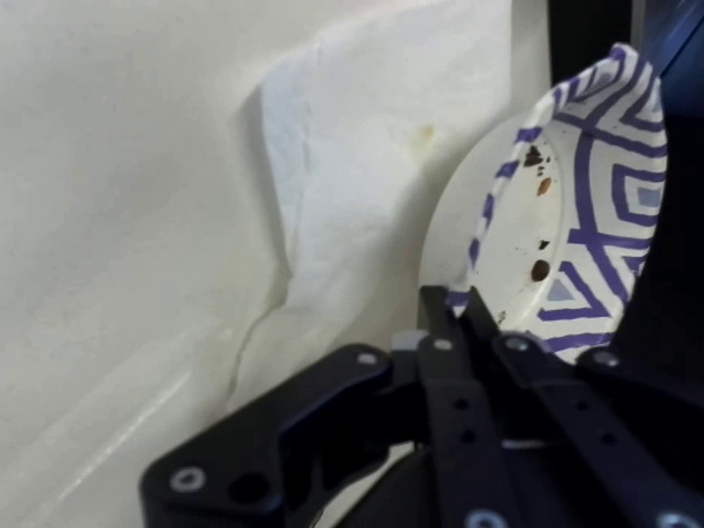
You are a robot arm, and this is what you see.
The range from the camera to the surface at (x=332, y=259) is 17.7cm.
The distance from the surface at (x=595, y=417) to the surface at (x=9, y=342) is 11.5cm.
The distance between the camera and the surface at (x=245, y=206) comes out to 14.7cm.
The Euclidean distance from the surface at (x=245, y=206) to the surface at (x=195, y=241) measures 1.7cm.
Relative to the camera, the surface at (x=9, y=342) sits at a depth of 11.1cm.
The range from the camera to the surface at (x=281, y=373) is 17.6cm.
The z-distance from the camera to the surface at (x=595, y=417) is 9.4cm.
